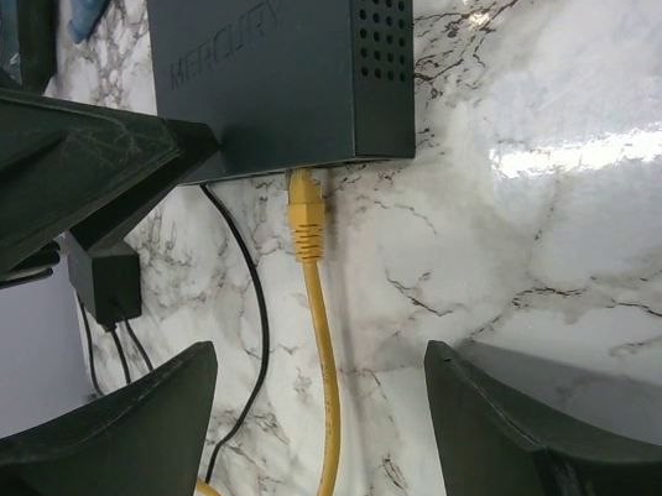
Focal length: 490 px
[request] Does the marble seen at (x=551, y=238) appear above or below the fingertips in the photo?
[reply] above
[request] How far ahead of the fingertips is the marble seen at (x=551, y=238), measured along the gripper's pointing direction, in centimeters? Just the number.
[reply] 0.7
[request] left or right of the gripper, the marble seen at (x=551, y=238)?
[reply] right
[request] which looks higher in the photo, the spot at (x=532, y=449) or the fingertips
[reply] the fingertips
